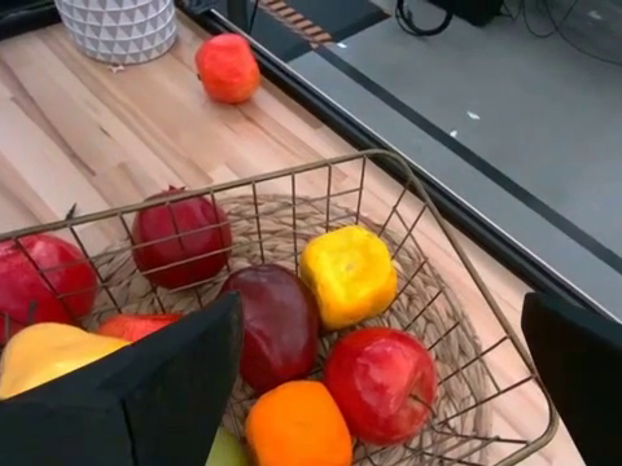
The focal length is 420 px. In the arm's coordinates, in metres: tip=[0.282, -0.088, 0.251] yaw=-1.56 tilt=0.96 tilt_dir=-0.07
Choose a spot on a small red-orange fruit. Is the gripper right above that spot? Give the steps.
Small red-orange fruit: pixel (227, 67)
Spot straight below the gripper: (334, 430)
Error right in the image ≈ -0.128 m
Error up in the image ≈ 0.369 m
Image right, in the arm's axes = (cos(yaw), sin(yaw)) = (cos(-1.56), sin(-1.56)) = (0.011, -1.000)
Image up, in the arm's axes = (-sin(yaw), cos(yaw)) = (1.000, 0.011)
Move = error right · image right + error up · image up = -0.128 · (0.011, -1.000) + 0.369 · (1.000, 0.011) = (0.368, 0.132) m
Target = tip + move = (0.282, -0.088) + (0.368, 0.132) = (0.650, 0.044) m
Distance to move = √(0.368² + 0.132²) = 0.391 m
Lined up (within 0.02 m)? 0.391 ≥ 0.02, so no
